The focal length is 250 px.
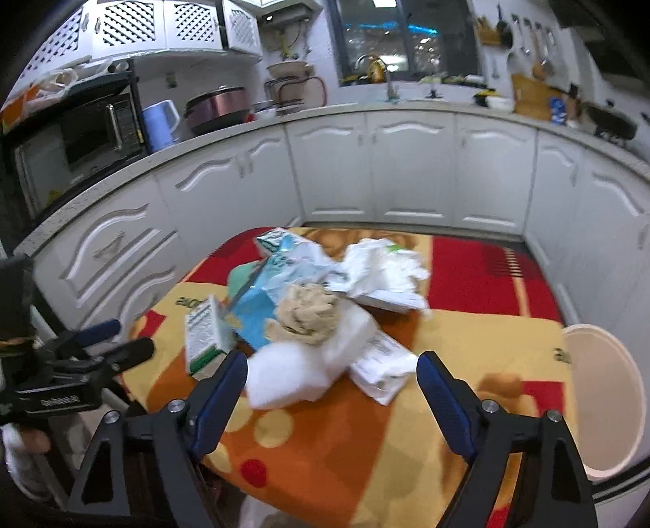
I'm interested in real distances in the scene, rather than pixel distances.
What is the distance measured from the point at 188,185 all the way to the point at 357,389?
808 mm

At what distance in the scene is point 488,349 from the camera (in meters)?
0.21

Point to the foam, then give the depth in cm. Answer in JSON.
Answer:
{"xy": [293, 374], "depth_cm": 16.0}

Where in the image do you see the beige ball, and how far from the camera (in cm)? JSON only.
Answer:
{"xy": [309, 313], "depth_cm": 16.5}

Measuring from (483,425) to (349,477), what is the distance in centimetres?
13.3

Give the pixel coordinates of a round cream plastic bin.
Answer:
(609,398)

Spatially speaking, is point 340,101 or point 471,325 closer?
point 471,325

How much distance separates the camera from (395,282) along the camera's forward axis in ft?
0.71

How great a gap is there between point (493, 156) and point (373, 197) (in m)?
0.73

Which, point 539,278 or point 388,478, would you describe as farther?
point 539,278

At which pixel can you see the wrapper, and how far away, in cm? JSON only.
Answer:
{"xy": [260, 309], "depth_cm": 24.5}

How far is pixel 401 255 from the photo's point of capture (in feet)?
1.01

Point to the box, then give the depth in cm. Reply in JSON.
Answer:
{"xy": [203, 333], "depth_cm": 24.3}

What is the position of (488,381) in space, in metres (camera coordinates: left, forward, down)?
(-0.147, 0.182, 0.085)

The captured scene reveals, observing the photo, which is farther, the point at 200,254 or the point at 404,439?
the point at 200,254

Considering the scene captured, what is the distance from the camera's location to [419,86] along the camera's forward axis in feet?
3.86

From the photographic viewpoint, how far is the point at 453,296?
0.884 feet

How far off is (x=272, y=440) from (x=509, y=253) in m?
0.40

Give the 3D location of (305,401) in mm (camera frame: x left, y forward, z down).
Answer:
(19, 204, 100)

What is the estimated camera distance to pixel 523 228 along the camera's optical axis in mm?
1101

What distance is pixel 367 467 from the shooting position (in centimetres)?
15.2

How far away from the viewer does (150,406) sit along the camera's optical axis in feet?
0.69
